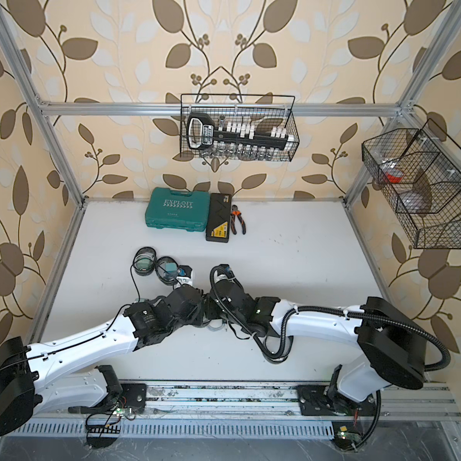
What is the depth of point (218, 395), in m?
0.768
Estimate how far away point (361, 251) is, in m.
1.067
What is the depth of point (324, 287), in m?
0.978
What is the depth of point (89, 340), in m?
0.488
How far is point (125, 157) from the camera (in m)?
1.102
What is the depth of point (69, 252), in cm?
107.8
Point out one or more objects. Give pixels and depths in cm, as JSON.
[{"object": "aluminium front rail", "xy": [161, 396], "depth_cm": 76.6}, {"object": "black socket set holder", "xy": [202, 132], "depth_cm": 86.0}, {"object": "green plastic tool case", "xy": [168, 209], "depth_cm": 114.2}, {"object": "orange black pliers", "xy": [235, 213], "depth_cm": 116.9}, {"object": "red item in basket", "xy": [393, 172], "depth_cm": 81.2}]
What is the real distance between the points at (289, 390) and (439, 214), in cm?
62.5
